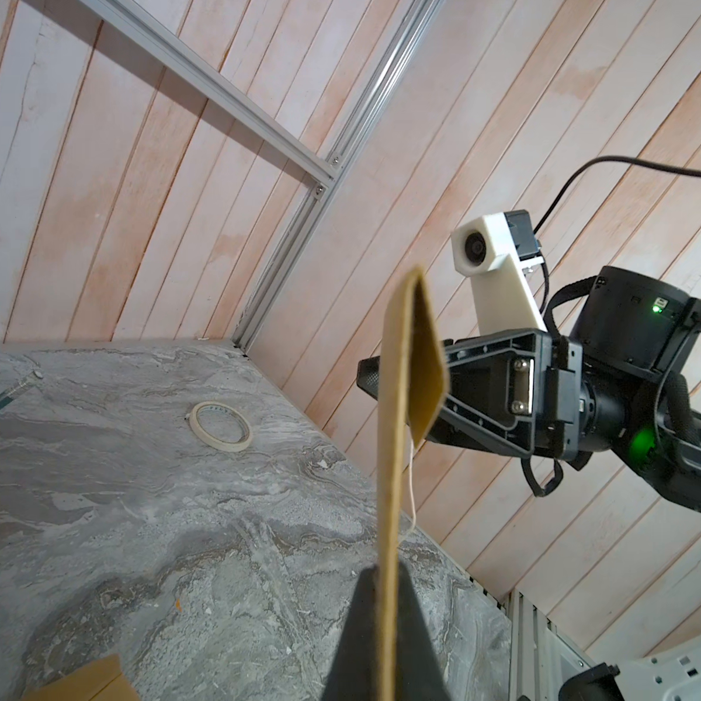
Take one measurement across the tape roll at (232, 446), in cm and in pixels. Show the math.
True size ≈ 9.2 cm
Edges: (191, 412), (250, 441)
Apparent size = sqrt((250 - 191)^2 + (441 - 412)^2) = 66 px
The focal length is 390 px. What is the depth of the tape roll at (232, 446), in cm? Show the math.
Depth = focal length * true size / apparent size = 390 * 9.2 / 66 = 54.4 cm
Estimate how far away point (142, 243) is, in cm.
56.4
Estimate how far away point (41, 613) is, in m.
0.293
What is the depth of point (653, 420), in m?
0.266
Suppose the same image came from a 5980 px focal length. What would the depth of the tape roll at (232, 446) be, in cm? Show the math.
Depth = focal length * true size / apparent size = 5980 * 9.2 / 66 = 833.6 cm
